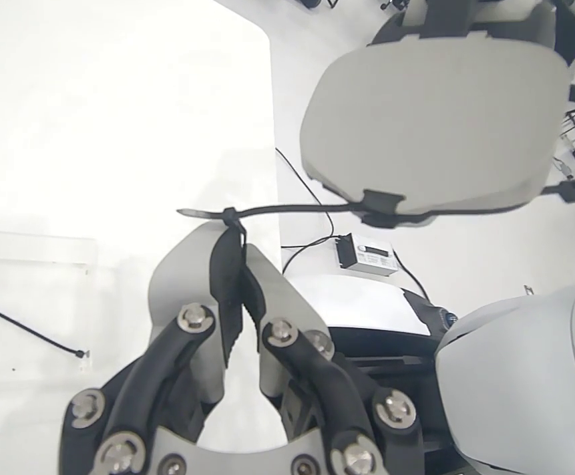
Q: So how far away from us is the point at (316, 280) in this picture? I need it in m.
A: Approximately 0.769 m.
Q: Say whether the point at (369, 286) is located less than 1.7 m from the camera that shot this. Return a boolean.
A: true
